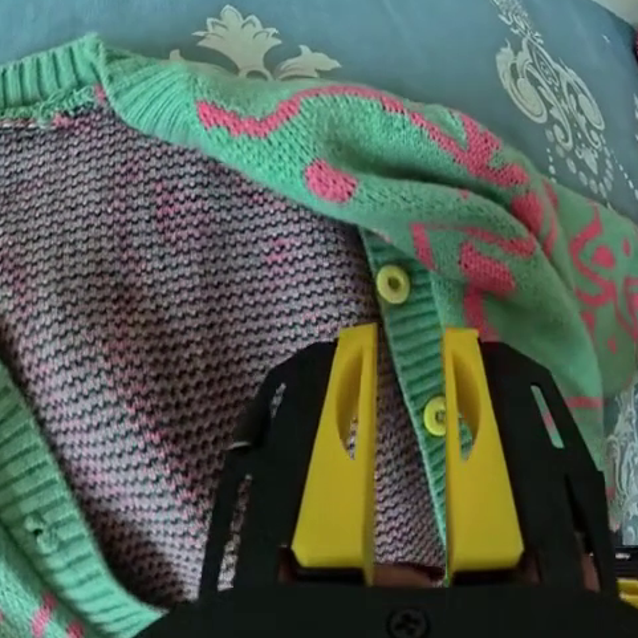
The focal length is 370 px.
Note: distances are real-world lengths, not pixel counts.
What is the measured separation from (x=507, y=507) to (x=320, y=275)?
16.6 centimetres

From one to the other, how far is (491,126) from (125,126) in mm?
307

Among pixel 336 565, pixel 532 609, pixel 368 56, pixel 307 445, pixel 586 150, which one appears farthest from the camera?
pixel 586 150

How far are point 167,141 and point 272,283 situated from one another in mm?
103

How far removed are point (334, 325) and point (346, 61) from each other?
0.211 meters

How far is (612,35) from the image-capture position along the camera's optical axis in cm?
54.2

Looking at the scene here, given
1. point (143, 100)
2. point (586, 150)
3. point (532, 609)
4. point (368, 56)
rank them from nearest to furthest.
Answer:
point (532, 609), point (143, 100), point (368, 56), point (586, 150)

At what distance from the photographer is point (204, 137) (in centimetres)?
18.6

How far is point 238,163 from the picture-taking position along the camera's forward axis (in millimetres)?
192

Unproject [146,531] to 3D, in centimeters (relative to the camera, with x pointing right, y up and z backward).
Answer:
(-9.2, -10.2, -16.2)

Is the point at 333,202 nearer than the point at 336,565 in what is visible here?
No

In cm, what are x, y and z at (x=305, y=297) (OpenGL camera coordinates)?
(-0.7, 1.2, -20.8)

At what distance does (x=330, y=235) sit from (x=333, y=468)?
16.4 centimetres

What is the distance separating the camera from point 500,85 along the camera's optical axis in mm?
325

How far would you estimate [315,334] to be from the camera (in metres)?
0.203

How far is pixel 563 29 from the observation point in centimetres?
42.6

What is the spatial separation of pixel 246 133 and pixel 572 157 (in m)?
0.395

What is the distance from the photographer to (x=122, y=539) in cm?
16.3

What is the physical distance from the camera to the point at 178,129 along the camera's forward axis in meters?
0.186

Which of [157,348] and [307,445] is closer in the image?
[307,445]

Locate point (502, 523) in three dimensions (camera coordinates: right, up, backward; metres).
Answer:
(0.033, -0.039, -0.058)

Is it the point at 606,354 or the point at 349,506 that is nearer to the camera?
the point at 349,506

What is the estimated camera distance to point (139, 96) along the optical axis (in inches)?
6.95
